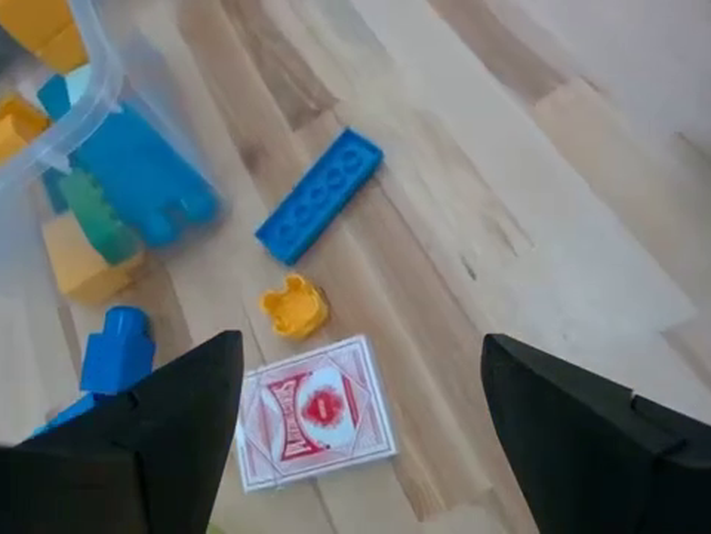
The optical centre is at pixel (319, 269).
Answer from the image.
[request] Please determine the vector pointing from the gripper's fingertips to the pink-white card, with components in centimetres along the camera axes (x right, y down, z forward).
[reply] [-1.1, 6.2, 16.0]
